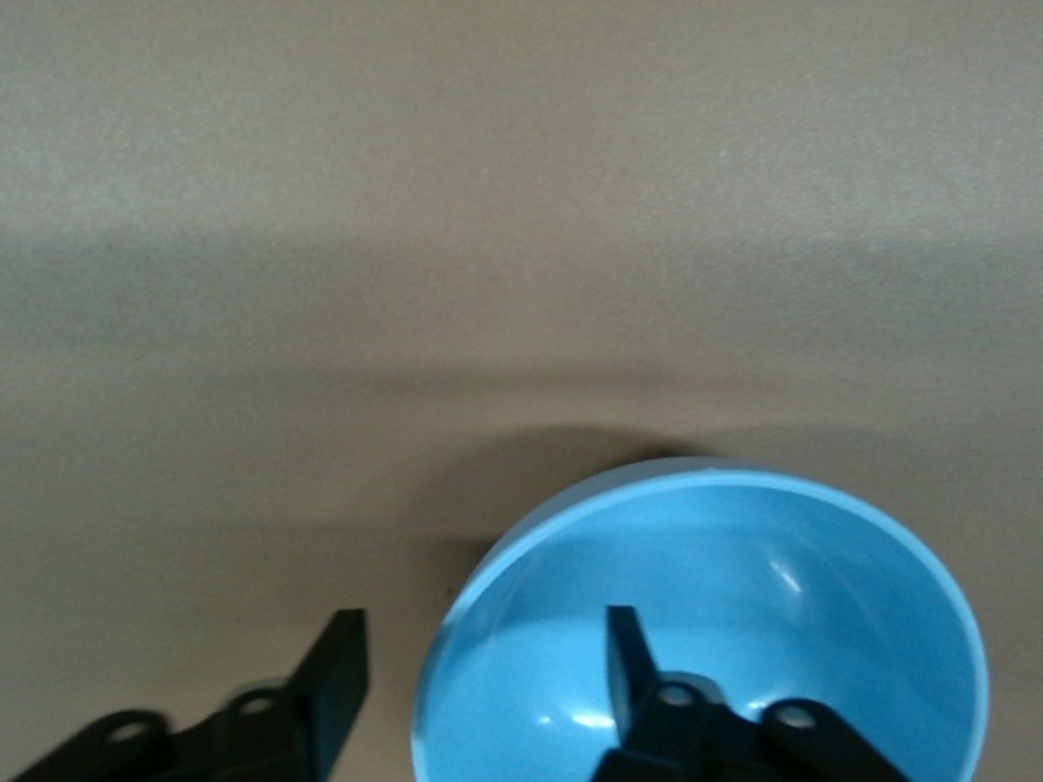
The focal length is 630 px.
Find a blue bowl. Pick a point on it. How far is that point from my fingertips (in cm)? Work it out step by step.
Where the fingertips would meet: at (486, 636), depth ≈ 16.4 cm
Blue bowl: at (773, 585), depth ≈ 19.0 cm
Ahead = object depth - fingertip depth = 19.0 - 16.4 = 2.6 cm
Right of the fingertips ≈ 8.5 cm
Down from the fingertips ≈ -0.5 cm
Total distance = sqrt(ahead^2 + right^2 + down^2) = sqrt(2.6^2 + 8.5^2 + (-0.5)^2) = 8.9 cm
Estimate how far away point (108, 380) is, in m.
0.180
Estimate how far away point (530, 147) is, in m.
0.166
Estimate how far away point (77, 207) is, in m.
0.168
